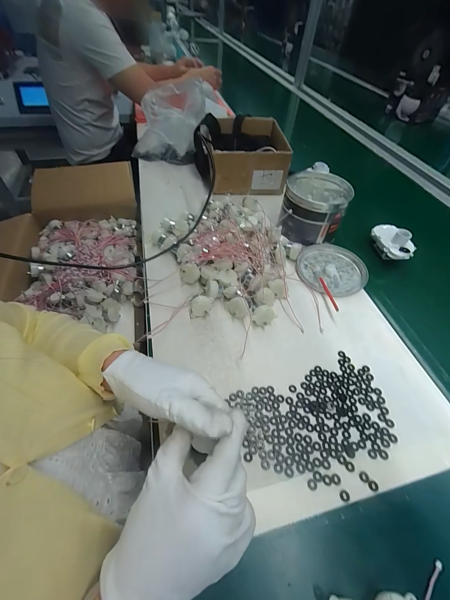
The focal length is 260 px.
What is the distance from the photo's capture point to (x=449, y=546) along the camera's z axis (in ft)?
0.842

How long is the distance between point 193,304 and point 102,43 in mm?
864

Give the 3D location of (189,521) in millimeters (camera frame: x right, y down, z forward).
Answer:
(-24, 153, 179)

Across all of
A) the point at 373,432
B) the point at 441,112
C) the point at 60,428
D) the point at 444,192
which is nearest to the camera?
the point at 60,428

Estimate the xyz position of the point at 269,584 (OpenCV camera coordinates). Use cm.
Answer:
(4.1, 26.1, 23.7)

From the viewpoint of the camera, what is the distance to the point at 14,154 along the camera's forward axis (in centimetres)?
173.8

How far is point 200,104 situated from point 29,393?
26.10 inches

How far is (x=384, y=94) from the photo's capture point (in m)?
1.364

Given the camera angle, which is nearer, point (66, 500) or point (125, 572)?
point (125, 572)

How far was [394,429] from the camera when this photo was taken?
1.058 feet

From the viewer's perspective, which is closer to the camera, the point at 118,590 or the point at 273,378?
the point at 118,590

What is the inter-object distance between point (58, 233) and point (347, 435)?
2.395 feet

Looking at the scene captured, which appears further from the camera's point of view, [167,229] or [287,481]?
[167,229]

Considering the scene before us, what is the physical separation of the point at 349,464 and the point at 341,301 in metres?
0.250

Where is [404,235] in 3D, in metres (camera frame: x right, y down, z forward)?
(0.347, -0.126, 0.498)

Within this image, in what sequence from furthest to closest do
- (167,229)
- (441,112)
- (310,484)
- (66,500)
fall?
(441,112) → (167,229) → (310,484) → (66,500)

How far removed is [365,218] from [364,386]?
2.527 feet

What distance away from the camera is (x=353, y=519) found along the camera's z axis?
10.48 inches

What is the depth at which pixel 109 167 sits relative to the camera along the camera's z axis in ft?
2.283

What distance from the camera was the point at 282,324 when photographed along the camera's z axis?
0.415 m

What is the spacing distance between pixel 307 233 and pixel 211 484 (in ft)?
1.507

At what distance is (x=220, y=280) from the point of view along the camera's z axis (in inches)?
17.07

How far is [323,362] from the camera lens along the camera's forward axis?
1.229ft
